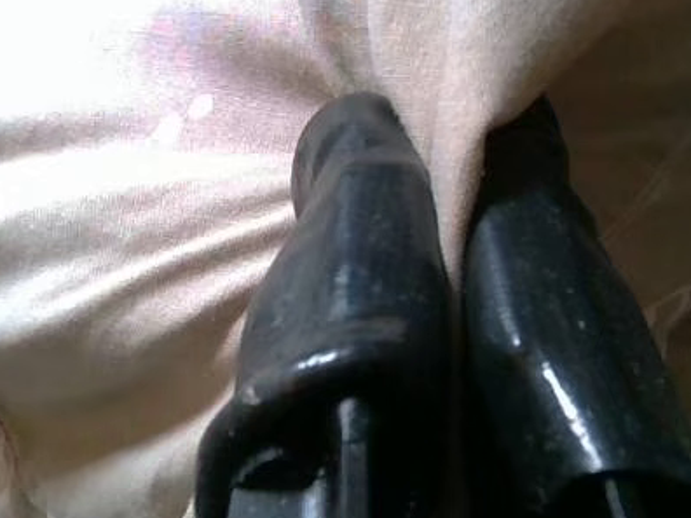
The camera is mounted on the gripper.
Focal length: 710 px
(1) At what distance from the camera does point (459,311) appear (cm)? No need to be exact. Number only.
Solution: 6
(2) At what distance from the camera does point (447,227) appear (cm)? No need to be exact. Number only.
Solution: 6
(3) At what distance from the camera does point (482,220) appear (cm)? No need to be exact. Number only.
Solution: 6
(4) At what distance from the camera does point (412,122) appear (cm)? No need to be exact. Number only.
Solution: 7
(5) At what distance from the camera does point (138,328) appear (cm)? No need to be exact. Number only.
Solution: 12
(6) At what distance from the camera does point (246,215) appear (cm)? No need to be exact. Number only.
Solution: 11
